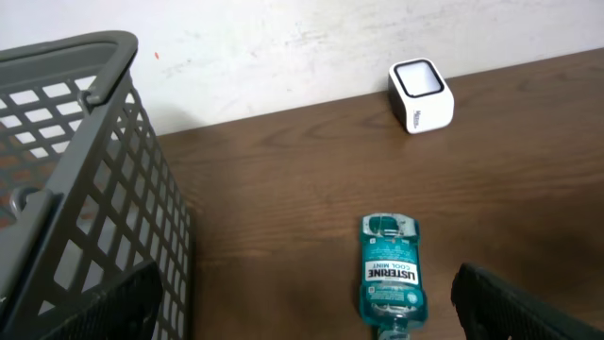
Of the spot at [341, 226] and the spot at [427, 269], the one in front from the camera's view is the spot at [427, 269].
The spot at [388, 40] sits 60.3 cm from the camera.
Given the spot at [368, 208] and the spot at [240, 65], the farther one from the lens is the spot at [240, 65].
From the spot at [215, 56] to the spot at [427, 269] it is 50.9 cm.
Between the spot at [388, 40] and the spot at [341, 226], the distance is 39.1 cm.
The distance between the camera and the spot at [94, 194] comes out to 21.3 cm.
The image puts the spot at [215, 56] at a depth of 58.0 cm.
